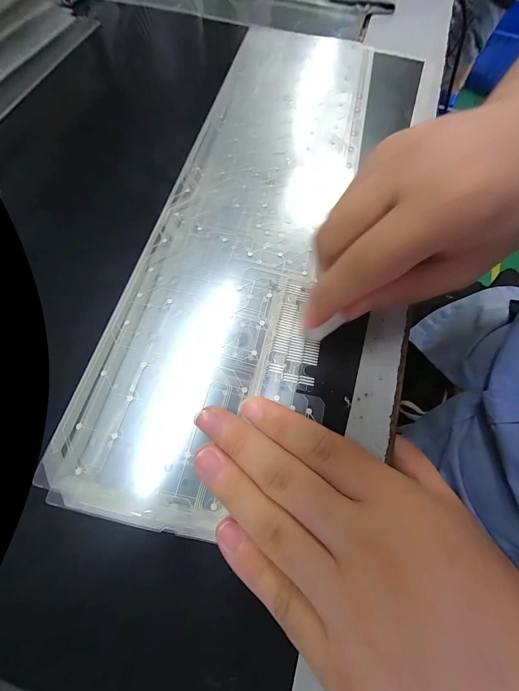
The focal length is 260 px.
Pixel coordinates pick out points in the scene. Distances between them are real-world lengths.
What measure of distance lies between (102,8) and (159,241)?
34.1 centimetres

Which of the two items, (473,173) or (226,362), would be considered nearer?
(473,173)

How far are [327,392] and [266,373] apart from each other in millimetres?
35

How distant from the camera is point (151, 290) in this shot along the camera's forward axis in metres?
0.16

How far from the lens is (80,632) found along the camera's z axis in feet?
0.42

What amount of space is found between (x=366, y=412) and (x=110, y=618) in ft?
0.56

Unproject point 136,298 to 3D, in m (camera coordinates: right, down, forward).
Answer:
(-0.073, -0.028, 0.157)

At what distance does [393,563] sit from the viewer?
3.68 inches

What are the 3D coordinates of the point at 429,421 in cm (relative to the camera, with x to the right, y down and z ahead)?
(20.1, 9.0, 30.9)

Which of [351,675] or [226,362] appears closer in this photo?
[351,675]

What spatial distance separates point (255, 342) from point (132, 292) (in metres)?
0.08

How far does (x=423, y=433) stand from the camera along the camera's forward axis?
0.31m

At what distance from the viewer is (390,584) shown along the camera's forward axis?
0.299 ft

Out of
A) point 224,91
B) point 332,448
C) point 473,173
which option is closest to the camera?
point 473,173

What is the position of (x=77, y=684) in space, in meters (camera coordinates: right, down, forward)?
(-0.075, 0.140, 0.108)

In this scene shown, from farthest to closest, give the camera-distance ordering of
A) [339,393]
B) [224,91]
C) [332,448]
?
[224,91]
[339,393]
[332,448]

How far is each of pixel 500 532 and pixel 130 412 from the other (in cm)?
34.0

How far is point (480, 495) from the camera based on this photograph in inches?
9.92

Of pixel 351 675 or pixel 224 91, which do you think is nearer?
pixel 351 675

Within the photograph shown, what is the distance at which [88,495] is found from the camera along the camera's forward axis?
0.12m

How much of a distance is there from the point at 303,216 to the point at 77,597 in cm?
25.9

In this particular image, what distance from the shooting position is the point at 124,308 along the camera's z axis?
0.15m

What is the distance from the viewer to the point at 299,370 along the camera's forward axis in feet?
0.48
